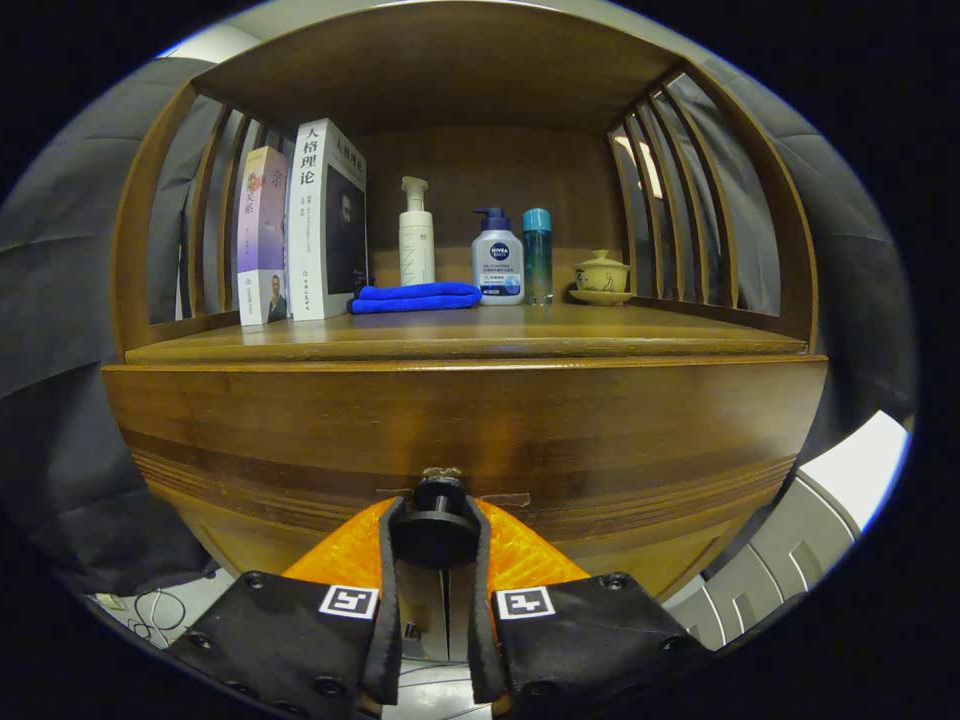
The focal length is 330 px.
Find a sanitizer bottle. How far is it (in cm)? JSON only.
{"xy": [495, 248], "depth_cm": 35.7}
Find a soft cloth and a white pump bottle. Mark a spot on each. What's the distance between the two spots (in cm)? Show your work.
Soft cloth: at (437, 296), depth ≈ 33.0 cm
White pump bottle: at (415, 221), depth ≈ 36.5 cm
Offset in the image plane ≈ 12.8 cm
Depth offset = 36.5 - 33.0 = 3.5 cm
Total distance = sqrt(offset in the image plane^2 + depth offset^2) = sqrt(12.8^2 + 3.5^2) = 13.3 cm
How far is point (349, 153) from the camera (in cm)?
31.9
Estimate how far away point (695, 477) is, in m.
0.146
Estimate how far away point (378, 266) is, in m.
0.480
